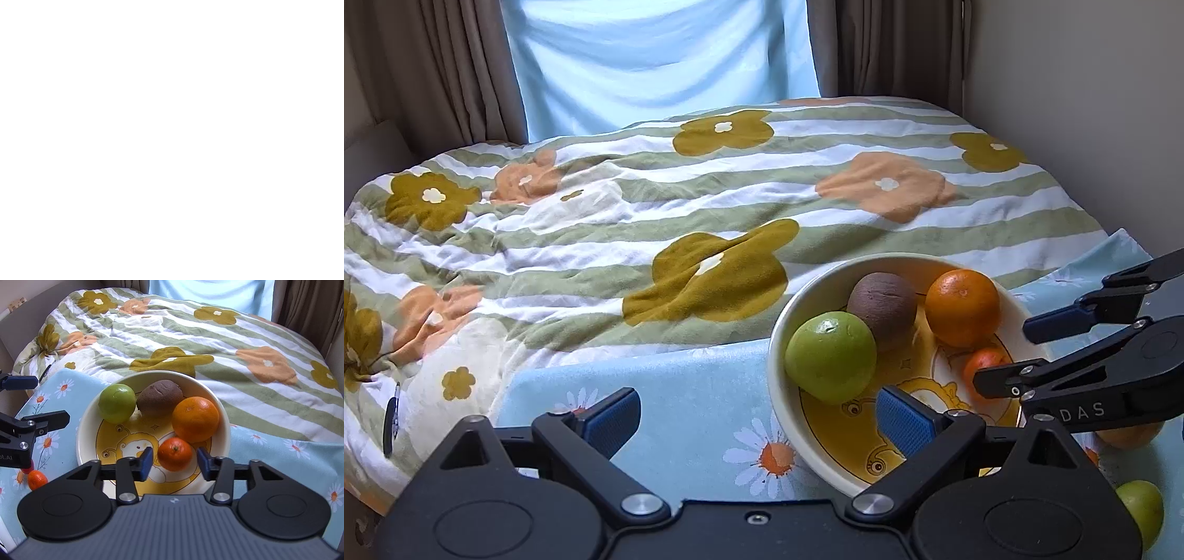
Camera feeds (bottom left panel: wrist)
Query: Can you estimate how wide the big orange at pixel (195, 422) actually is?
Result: It measures about 0.058 metres.
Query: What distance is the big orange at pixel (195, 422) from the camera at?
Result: Approximately 0.176 metres.
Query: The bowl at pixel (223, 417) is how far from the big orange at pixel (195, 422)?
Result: Estimated: 0.040 metres.
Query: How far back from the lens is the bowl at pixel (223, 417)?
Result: Roughly 0.189 metres from the viewpoint.
